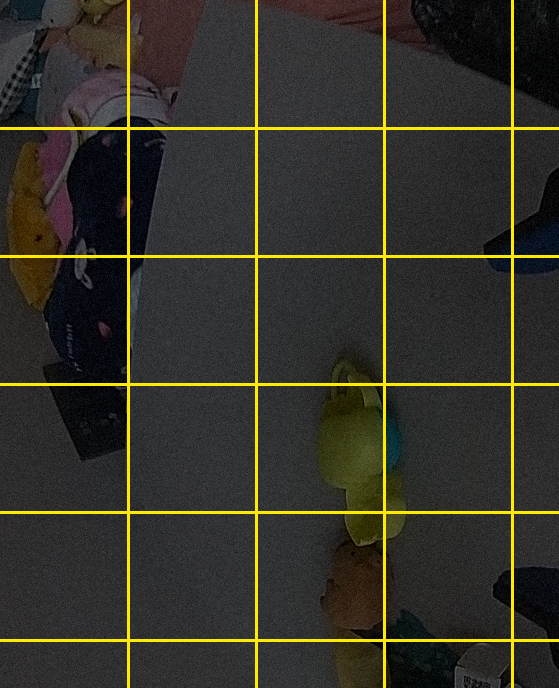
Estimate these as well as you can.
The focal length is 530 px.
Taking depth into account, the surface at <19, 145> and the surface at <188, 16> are 776 millimeters apart.
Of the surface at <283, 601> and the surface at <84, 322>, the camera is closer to the surface at <283, 601>.
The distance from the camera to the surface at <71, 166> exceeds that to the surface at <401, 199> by 348 millimeters.
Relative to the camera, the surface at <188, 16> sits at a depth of 844 millimeters.
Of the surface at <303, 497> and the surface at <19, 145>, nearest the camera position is the surface at <303, 497>.
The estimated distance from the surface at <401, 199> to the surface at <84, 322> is 457 millimeters.
